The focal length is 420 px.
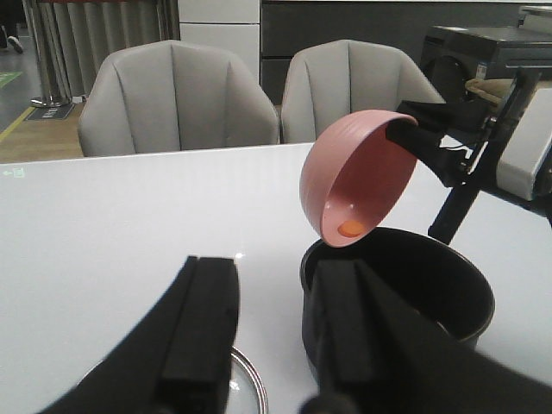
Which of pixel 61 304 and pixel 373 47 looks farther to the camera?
pixel 373 47

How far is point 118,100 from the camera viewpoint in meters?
1.028

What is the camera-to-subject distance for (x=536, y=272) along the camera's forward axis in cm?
54.3

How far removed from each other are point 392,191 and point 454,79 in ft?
5.927

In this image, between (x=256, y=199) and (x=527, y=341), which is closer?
(x=527, y=341)

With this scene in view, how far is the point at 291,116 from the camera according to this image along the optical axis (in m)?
1.104

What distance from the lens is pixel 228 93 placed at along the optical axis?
1.106m

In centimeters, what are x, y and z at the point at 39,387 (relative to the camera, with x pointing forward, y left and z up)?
(38.2, 21.3, -17.9)

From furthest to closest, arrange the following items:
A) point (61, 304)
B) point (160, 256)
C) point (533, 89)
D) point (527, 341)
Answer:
point (160, 256) → point (61, 304) → point (527, 341) → point (533, 89)

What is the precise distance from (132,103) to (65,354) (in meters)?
0.756

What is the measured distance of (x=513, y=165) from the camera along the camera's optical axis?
0.286 metres

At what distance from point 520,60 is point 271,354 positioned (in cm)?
191.1

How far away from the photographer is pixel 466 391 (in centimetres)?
6.3

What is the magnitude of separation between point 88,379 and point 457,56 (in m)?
2.244

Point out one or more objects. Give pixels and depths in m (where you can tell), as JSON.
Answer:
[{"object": "glass lid", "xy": [249, 388]}, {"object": "pot", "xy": [431, 285], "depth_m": 0.444}]

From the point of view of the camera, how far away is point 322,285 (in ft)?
0.336

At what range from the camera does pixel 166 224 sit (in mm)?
628

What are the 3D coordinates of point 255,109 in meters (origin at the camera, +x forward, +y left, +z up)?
(1.082, 0.054, 0.201)
